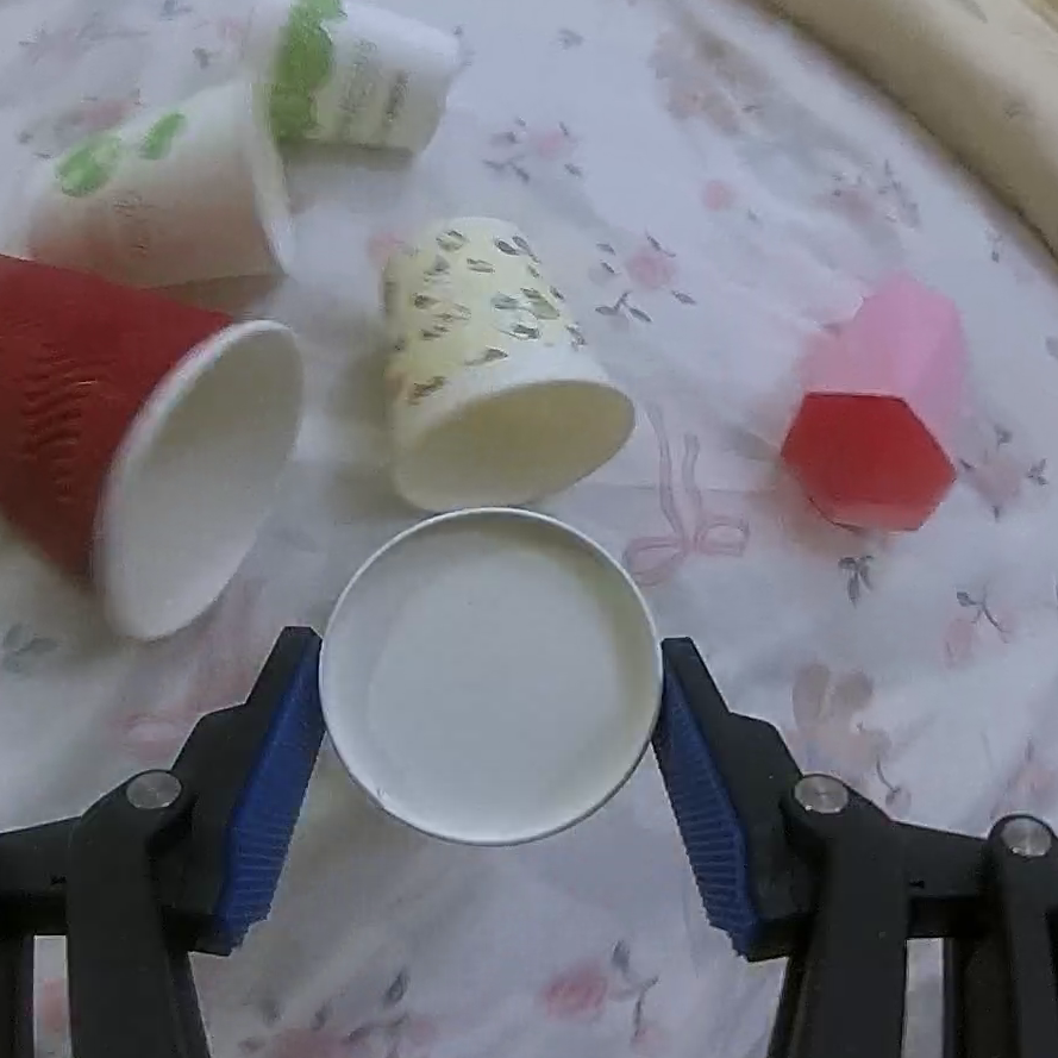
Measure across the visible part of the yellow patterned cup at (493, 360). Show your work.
True size ~ 5.6 cm
Edge pixels: (385, 369), (591, 353)
Size in pixels = sqrt((591 - 385)**2 + (369 - 353)**2) = 207 px
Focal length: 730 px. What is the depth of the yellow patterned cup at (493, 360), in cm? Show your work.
Depth = focal length * true size / size in pixels = 730 * 5.6 / 207 = 19.7 cm
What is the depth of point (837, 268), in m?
0.308
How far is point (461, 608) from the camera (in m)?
0.110
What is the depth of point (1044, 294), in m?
0.322
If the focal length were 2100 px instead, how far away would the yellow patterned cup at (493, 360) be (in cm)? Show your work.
Depth = focal length * true size / size in pixels = 2100 * 5.6 / 207 = 56.8 cm
